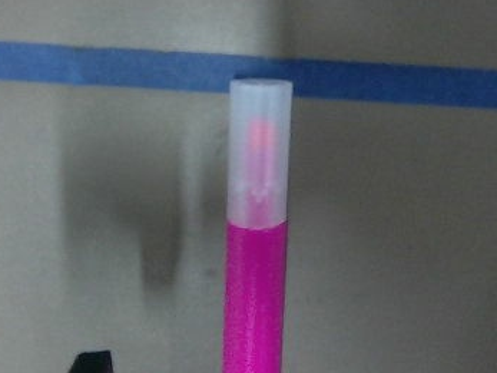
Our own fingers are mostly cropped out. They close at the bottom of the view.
- shift to point the jaws at the pen located at (257, 352): 1.3 cm to the left, 0.1 cm up
- distance camera to the pen located at (257, 352): 16.5 cm
